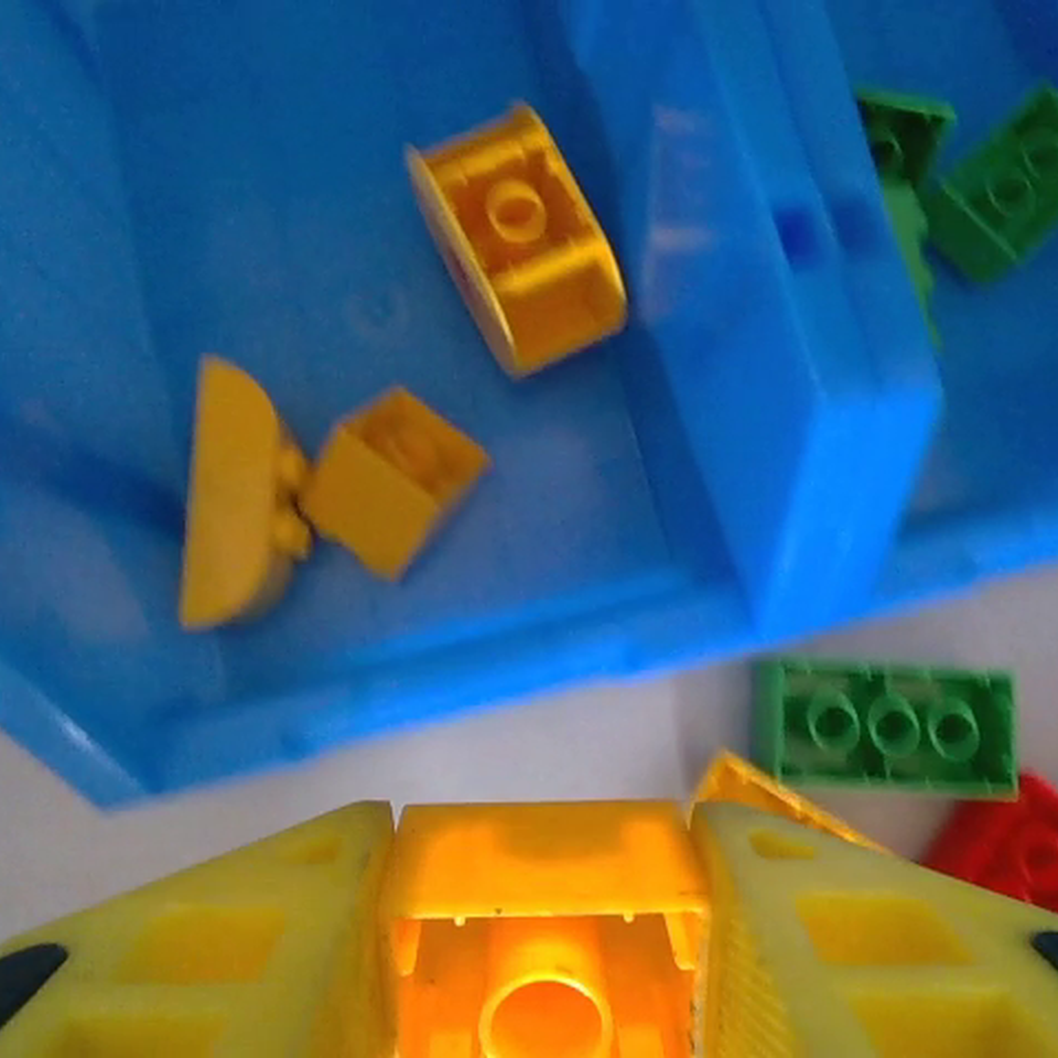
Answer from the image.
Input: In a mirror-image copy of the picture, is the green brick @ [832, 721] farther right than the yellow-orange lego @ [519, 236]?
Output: No
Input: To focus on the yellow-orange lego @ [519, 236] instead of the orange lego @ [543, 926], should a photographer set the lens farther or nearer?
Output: Farther
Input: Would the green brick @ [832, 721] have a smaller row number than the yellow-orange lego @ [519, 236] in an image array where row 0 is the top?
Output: No
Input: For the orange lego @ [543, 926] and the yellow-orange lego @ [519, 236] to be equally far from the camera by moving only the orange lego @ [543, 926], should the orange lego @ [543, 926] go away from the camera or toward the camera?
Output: Away from the camera
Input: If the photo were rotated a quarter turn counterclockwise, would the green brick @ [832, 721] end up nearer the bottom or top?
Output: Top
